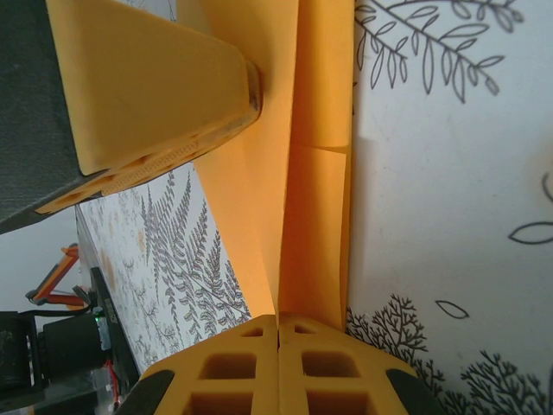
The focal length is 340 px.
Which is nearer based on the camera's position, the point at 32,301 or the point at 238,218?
the point at 238,218

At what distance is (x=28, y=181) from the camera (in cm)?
6.6

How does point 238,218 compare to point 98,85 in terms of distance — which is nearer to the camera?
point 98,85

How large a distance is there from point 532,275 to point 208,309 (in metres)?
0.13

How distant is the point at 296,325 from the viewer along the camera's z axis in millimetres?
83

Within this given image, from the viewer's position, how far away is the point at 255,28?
89 millimetres

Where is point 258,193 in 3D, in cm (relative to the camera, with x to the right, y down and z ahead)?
(-0.5, -0.4, 10.1)

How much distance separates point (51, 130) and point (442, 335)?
8.2cm

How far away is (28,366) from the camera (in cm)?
32.6

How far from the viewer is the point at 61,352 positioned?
34.4 cm

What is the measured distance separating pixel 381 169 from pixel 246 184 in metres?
0.05

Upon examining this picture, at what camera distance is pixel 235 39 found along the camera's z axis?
9.7 centimetres

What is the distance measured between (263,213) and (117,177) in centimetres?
4.0

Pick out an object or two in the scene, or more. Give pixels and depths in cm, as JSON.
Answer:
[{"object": "paper", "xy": [320, 112], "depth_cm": 7.8}]

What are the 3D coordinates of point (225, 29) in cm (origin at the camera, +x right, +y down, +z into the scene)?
(-1.5, -5.2, 10.0)

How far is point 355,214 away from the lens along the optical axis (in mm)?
76

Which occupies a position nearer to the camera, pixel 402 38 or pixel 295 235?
pixel 402 38

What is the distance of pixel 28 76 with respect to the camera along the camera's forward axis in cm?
6.1
